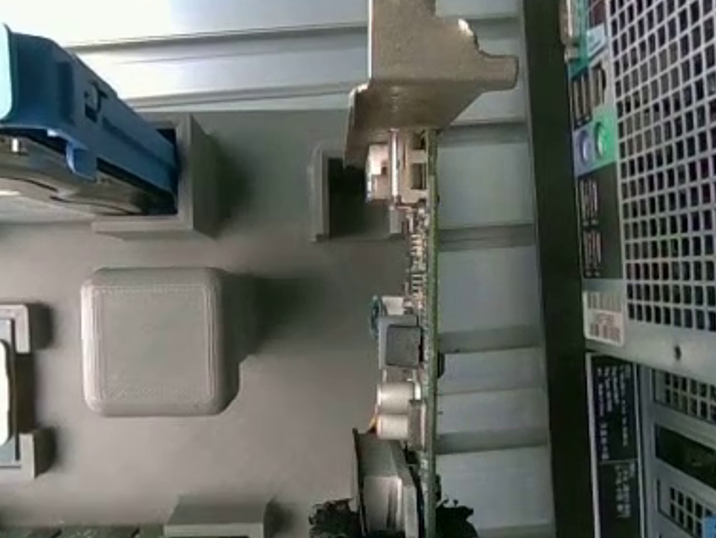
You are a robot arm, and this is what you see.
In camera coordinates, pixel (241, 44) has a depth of 0.289 m.
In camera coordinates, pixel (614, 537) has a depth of 0.275 m.
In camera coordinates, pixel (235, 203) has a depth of 0.284 m.
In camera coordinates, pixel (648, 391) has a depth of 0.269 m.
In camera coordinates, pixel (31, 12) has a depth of 0.288 m.
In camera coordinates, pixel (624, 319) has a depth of 0.237 m.
